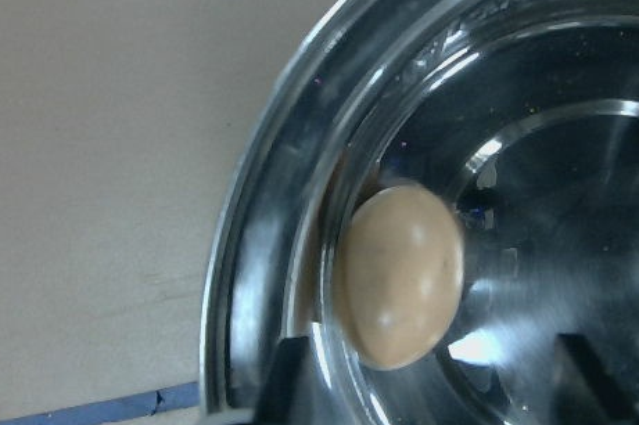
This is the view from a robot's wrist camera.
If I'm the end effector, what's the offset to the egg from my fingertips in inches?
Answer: 0 inches left, 0 inches up, 2 inches forward
